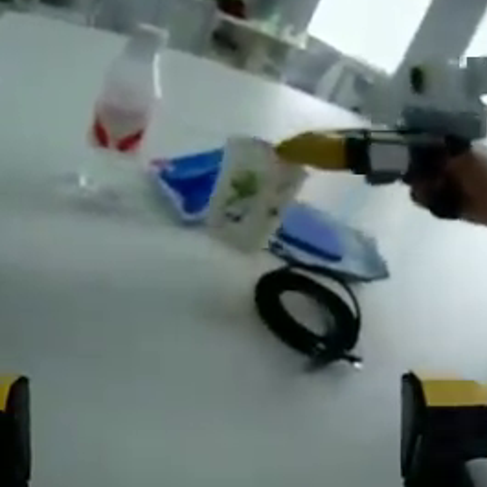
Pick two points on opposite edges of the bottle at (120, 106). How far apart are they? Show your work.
Actual span ≈ 5.1 cm
Edge pixels: (97, 100), (152, 116)
Span in pixels = √((152 − 97)² + (116 − 100)²) = 57 px
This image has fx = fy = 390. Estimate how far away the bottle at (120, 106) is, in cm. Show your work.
Distance = focal length × actual span ÷ span in pixels = 390 × 5.1 ÷ 57 = 34.9 cm
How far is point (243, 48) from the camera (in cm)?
363.4
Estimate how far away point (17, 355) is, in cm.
22.2
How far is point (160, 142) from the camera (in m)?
0.55
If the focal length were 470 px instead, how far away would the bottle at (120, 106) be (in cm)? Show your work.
Distance = focal length × actual span ÷ span in pixels = 470 × 5.1 ÷ 57 = 42.1 cm
